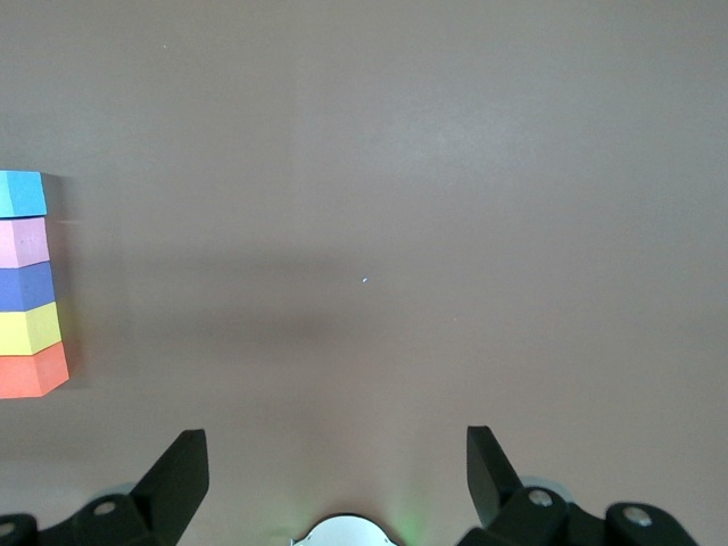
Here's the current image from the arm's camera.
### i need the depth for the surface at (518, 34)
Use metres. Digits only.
0.568

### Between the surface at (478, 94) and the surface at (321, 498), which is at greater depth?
surface at (321, 498)

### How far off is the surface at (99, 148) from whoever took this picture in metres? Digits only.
0.607

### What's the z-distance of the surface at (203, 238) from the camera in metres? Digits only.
0.629

